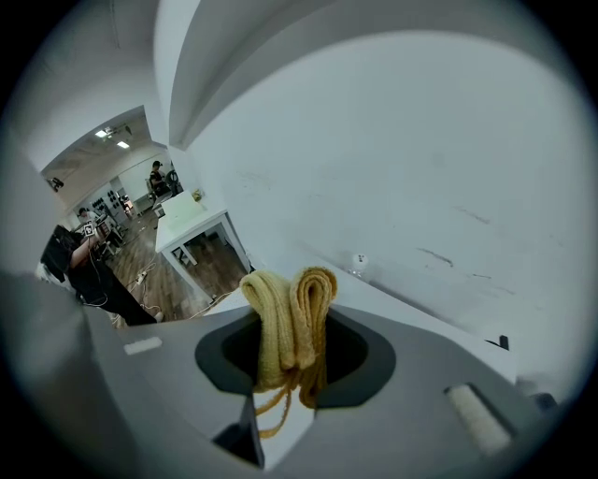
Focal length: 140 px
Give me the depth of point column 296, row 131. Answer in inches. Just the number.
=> 10.9
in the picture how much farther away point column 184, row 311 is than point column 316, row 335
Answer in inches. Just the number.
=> 43.9
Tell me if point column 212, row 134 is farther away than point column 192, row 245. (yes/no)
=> No.
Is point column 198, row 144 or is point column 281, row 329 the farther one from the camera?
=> point column 198, row 144
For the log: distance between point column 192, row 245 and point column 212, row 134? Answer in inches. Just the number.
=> 85.0
